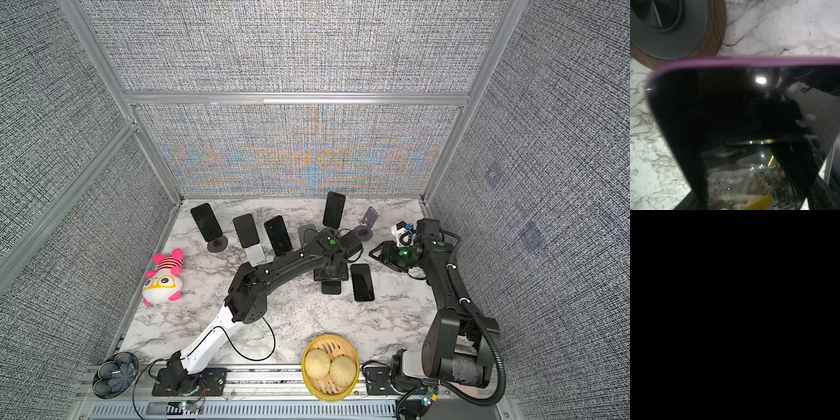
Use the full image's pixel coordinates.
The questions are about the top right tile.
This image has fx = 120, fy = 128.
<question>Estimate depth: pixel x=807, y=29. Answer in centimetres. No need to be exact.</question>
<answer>About 9 centimetres</answer>
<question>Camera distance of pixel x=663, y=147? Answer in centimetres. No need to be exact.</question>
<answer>About 14 centimetres</answer>
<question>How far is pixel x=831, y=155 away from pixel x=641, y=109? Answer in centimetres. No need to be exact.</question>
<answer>About 20 centimetres</answer>
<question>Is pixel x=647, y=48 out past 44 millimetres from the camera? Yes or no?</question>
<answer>Yes</answer>
